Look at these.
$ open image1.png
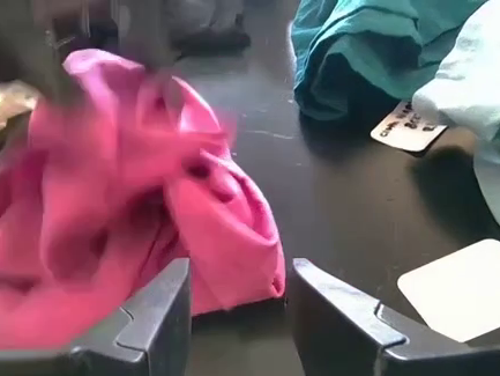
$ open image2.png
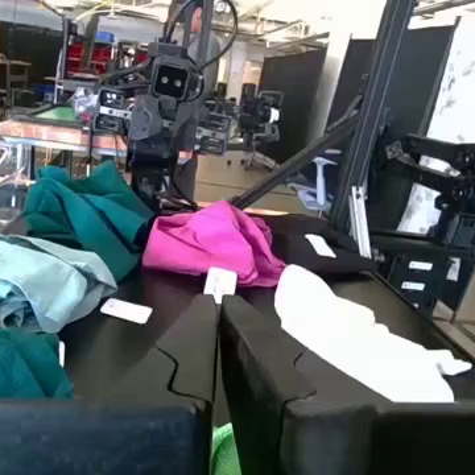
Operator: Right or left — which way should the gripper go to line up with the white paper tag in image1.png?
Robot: right
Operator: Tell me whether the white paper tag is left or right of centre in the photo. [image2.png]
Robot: left
